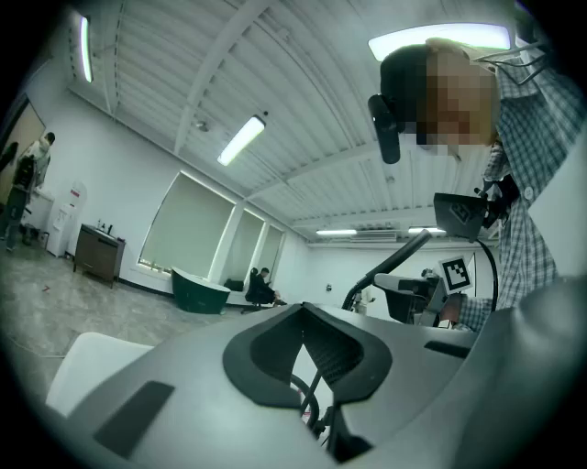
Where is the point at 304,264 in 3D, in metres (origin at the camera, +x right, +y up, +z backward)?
(0.246, -1.189, -5.279)

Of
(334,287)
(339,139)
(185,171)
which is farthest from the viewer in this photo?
(334,287)

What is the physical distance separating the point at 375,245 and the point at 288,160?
341.5cm

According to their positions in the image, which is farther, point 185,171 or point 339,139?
point 185,171

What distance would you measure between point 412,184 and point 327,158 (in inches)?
64.25

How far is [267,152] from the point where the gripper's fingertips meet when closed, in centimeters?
267.7

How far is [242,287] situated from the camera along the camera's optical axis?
3.57 metres

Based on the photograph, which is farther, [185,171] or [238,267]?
[238,267]

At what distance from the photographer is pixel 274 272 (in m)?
4.34

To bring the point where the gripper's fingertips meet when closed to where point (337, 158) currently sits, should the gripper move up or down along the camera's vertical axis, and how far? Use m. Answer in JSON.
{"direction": "up", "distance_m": 1.172}

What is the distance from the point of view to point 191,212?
2.82m

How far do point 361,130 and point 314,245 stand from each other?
4247mm

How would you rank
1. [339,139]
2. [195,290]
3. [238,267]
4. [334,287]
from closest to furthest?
[339,139] < [195,290] < [238,267] < [334,287]

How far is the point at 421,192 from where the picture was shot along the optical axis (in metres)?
2.09

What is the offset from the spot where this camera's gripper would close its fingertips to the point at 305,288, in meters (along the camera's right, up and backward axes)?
(0.304, -2.034, -4.966)

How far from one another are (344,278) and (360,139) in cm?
404.4

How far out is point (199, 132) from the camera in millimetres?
1885

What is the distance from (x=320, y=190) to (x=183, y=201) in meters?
3.20

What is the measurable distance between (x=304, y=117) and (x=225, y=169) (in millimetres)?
2194

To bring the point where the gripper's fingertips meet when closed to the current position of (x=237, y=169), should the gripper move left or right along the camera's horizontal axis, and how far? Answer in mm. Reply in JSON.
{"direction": "left", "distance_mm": 1375}

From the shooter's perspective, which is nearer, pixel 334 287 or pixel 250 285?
pixel 250 285

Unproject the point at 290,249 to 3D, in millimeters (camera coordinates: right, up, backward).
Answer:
(-263, -564, -4859)

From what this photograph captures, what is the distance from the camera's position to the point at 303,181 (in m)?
2.78

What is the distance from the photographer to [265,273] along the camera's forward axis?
3.64 metres

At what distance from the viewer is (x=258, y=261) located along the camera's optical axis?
4034mm

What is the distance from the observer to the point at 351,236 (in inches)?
170.63

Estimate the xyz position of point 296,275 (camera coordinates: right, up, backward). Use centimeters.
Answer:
(-3.7, -153.9, -497.7)
